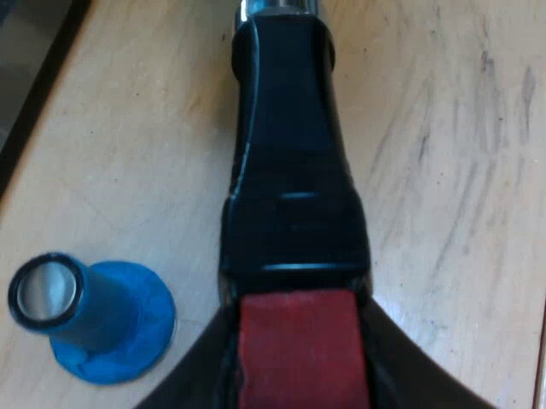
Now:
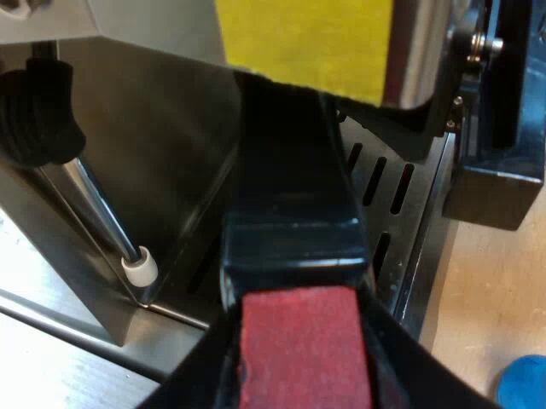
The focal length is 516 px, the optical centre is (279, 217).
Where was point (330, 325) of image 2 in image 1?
moved
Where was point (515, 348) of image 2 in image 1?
[102, 254]
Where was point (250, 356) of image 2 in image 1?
moved
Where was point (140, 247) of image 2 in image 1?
out of view
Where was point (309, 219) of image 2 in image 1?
moved
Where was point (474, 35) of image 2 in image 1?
out of view
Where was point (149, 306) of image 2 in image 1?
out of view
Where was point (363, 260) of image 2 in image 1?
moved
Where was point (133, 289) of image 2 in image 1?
out of view
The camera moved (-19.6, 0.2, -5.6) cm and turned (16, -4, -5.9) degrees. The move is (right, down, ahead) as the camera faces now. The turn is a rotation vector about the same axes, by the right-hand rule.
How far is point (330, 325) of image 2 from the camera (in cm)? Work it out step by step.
Match in image 1: it moved, so can't triangulate
Depth ≈ 8.3 cm
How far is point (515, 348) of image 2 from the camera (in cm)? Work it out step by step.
Match in image 1: (102, 254)
Lens distortion: small
Corrected for the turn = (102, 254) rotated by (-16, 4, 5.9) degrees = (122, 385)
Shift in x = 122 - 515 = -393 px
Pixels from centre = 122 - 279 = -157 px
Depth = (focal length · move right - pixels from centre · move ahead) / shift = (516 · (-19.6) - (-157) · (-5.6)) / (-393) = (-10113.6 - 879.2) / (-393) = -10992.8 / (-393) = 28.0 cm
